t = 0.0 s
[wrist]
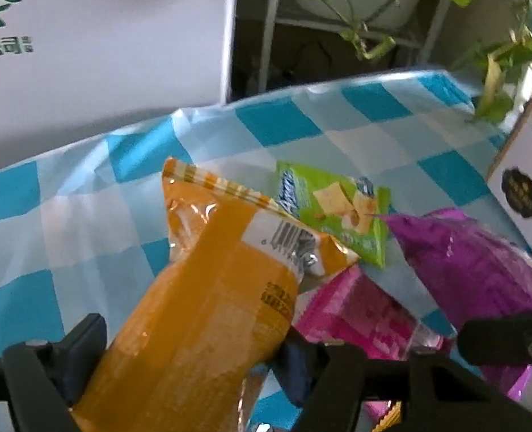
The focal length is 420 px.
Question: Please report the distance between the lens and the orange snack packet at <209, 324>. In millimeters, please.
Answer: Close to 113 mm.

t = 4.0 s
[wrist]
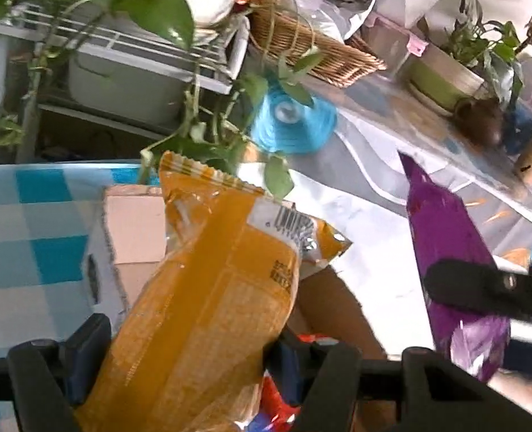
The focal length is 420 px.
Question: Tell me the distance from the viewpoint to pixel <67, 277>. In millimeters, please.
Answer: 315 mm, roughly.

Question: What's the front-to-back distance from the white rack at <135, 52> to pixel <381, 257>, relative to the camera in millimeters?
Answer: 302 mm more distance.

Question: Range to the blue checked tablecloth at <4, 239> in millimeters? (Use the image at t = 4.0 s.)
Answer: About 314 mm.

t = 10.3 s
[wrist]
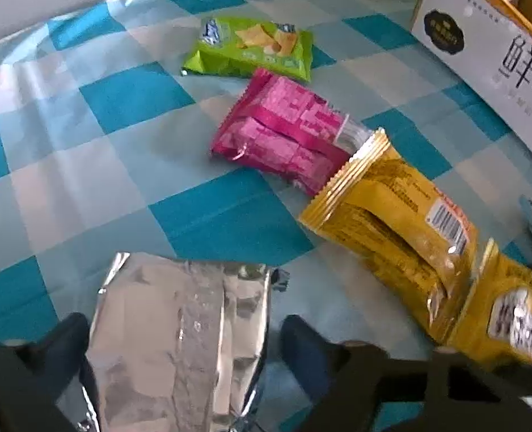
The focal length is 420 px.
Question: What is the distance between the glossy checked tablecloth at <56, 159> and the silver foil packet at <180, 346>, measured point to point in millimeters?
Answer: Just about 128 mm.

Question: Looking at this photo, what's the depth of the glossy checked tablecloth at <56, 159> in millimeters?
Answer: Depth: 196 mm.

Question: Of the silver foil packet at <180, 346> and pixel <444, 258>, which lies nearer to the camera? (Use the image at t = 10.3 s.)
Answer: Closer: the silver foil packet at <180, 346>

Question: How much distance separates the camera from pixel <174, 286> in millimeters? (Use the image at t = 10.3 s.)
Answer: Maybe 137 mm.

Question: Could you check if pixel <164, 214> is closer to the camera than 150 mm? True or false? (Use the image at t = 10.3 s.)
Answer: false

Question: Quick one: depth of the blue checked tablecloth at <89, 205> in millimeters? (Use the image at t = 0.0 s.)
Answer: About 253 mm from the camera.

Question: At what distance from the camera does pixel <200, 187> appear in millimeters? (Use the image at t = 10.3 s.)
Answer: I'd say 197 mm.

